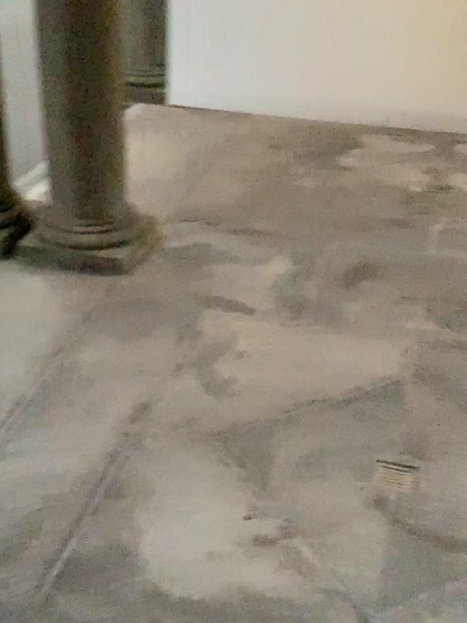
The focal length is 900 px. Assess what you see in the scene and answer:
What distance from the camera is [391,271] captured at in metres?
4.74

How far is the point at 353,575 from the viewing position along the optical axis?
2.83m

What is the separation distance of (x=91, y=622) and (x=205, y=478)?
76cm

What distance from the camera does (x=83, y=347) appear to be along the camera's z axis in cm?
395

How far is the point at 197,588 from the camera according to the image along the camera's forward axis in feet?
9.02

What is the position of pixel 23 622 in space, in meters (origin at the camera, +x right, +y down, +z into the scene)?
(-0.62, 0.92, 2.59)

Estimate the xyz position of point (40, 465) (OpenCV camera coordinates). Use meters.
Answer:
(-0.70, 0.56, 3.23)

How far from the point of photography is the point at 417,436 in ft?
11.4

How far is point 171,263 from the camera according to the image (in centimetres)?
471

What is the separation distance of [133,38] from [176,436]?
2009 millimetres

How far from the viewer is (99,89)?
4337mm

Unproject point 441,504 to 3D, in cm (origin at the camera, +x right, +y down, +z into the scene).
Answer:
(73, 67, 315)

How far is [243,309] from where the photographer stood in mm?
4321

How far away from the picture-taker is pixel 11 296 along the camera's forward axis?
4.33m

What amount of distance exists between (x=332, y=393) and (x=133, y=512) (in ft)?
3.50
